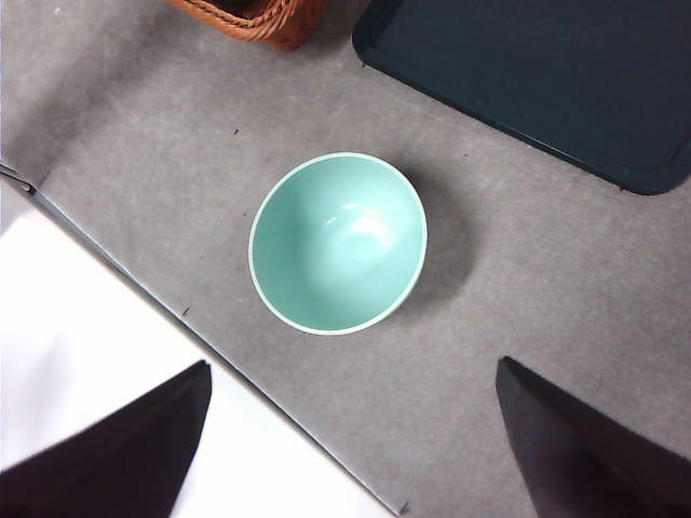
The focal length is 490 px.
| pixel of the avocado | not in view |
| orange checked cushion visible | no |
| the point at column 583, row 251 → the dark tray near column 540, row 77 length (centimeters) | 13.0 |
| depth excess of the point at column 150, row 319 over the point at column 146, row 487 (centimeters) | 31.2 |
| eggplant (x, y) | no eggplant in view |
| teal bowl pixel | column 338, row 242 |
